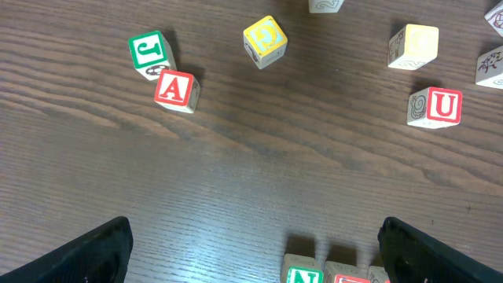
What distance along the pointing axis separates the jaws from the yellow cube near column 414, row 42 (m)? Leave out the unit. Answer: 0.172
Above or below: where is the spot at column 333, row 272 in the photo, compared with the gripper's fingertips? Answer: below
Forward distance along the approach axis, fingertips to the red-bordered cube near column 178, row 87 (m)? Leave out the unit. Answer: 0.150
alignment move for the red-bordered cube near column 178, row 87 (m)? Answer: left: 0.065, up: 0.017
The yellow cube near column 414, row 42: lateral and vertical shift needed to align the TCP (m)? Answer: right: 0.144, up: 0.052
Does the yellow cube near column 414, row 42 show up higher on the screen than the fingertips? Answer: yes
